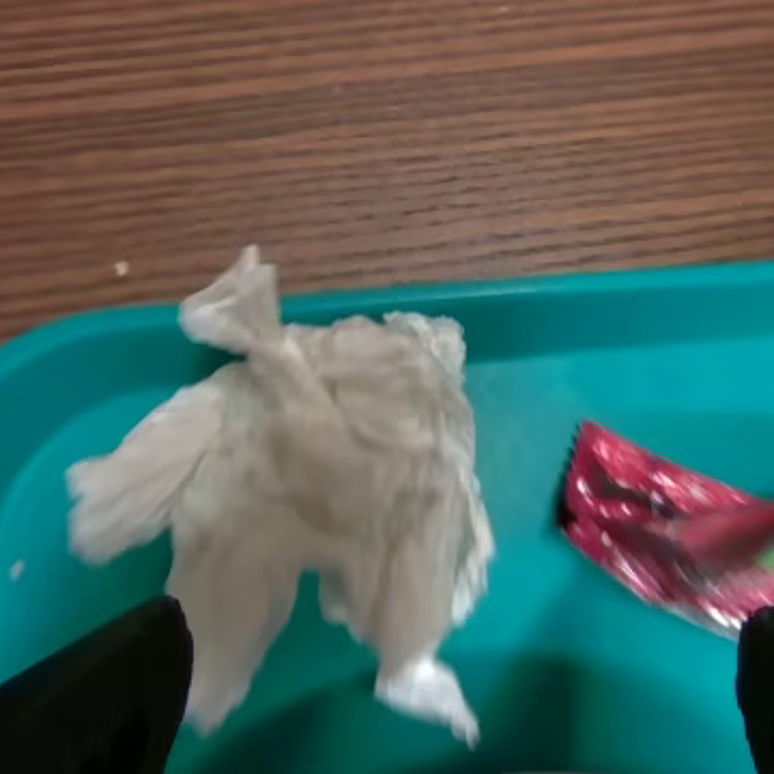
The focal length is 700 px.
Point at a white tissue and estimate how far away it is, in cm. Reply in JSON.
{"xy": [297, 465], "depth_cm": 12.0}
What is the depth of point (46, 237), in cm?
15.1
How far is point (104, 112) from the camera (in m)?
0.156
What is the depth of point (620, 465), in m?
0.155
